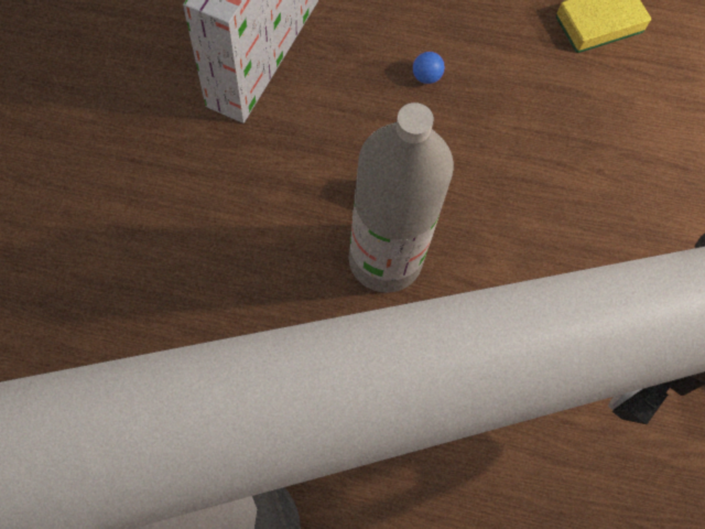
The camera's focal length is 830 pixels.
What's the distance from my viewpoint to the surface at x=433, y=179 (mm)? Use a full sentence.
The z-distance from the camera to the surface at x=433, y=179 is 747 millimetres.
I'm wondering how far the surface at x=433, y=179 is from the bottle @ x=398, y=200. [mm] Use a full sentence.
The bottle @ x=398, y=200 and the surface at x=433, y=179 are 37 millimetres apart.
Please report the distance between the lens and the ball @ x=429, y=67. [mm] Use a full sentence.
From the lens, the ball @ x=429, y=67 is about 1047 millimetres away.
